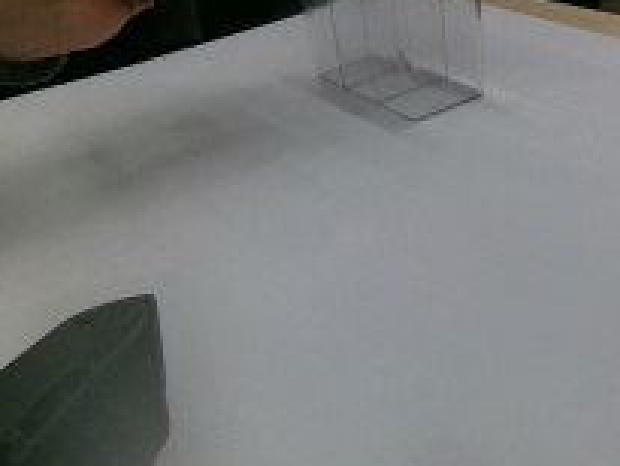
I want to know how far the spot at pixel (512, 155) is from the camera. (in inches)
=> 13.7 inches
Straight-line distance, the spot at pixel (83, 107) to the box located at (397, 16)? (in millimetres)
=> 282 millimetres
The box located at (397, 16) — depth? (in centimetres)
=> 38.1 centimetres
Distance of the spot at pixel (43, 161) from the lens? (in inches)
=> 18.3 inches
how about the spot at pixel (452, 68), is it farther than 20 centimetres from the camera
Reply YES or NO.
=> YES
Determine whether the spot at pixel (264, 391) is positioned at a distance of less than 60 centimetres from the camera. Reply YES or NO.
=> YES
